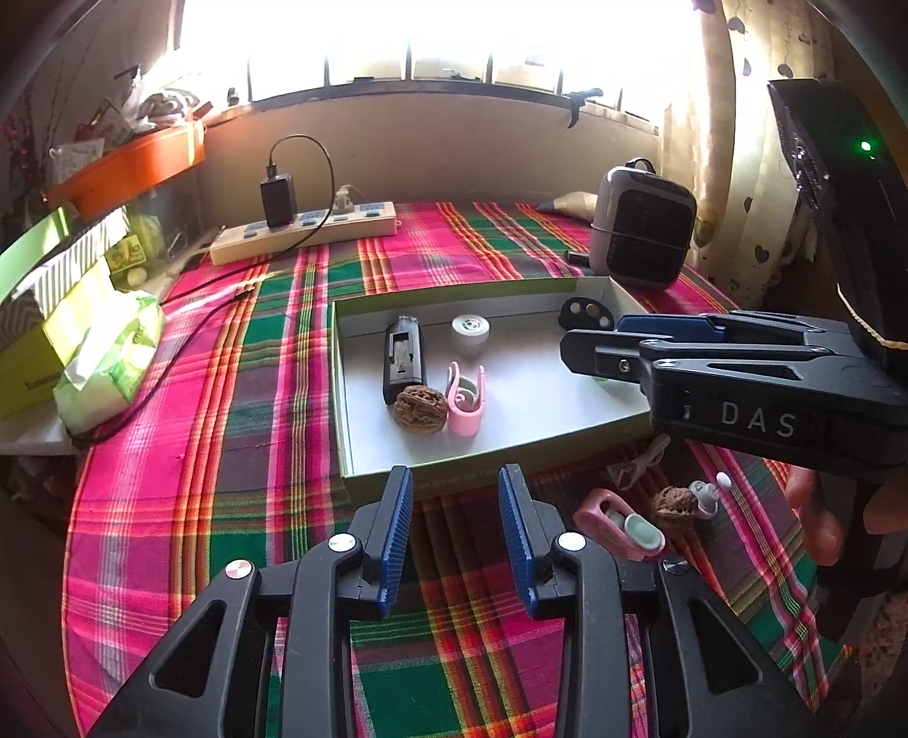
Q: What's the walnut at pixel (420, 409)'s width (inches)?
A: I'd say 1.2 in.
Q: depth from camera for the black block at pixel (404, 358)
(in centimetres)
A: 21.4 cm.
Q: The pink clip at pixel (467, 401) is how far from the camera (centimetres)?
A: I'd estimate 20.8 cm.
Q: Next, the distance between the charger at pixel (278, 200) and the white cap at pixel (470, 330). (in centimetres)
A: About 31.9 cm.
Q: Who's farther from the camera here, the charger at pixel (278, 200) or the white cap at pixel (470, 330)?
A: The charger is more distant.
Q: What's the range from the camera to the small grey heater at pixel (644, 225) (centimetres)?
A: About 29.3 cm.
